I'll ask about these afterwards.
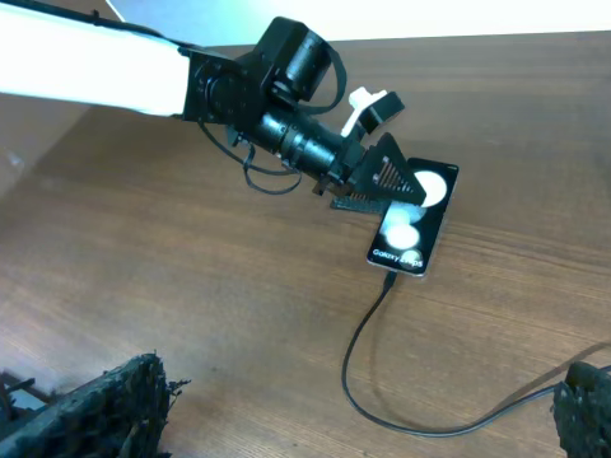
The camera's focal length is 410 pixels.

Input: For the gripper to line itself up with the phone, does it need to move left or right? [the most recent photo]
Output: right
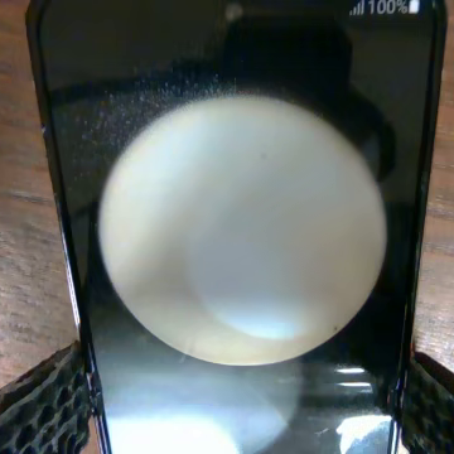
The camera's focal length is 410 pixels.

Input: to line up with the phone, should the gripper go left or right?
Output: left
